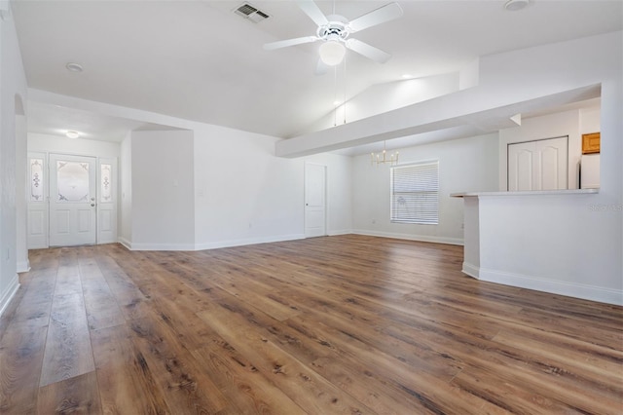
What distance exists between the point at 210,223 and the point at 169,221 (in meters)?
0.79

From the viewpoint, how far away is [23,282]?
330 centimetres

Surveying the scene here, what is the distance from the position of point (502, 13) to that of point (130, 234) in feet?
22.6

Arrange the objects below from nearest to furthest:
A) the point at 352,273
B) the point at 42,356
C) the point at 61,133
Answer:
the point at 42,356 → the point at 352,273 → the point at 61,133

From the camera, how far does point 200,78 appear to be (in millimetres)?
4477

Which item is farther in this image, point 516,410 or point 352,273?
point 352,273

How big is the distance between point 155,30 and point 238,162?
3.18 meters

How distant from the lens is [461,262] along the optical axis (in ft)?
14.6

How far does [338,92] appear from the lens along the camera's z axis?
18.5 feet

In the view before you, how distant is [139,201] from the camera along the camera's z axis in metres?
5.65

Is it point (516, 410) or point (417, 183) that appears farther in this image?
point (417, 183)

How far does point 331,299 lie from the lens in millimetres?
2723

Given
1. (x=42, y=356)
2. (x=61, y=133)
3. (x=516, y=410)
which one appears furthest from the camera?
(x=61, y=133)

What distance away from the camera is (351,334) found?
6.55 feet

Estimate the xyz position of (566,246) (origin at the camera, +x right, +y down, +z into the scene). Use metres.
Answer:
(2.66, 0.41, 2.90)

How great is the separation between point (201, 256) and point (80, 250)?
9.27ft

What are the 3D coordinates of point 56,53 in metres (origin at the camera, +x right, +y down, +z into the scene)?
(-3.28, -1.99, 3.56)

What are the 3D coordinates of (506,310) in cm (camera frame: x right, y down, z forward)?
(173, 91, 246)

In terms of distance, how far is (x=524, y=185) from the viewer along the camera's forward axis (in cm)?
528

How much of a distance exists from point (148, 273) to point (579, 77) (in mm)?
5592

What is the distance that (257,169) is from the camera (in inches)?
263

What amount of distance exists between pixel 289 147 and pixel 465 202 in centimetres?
408
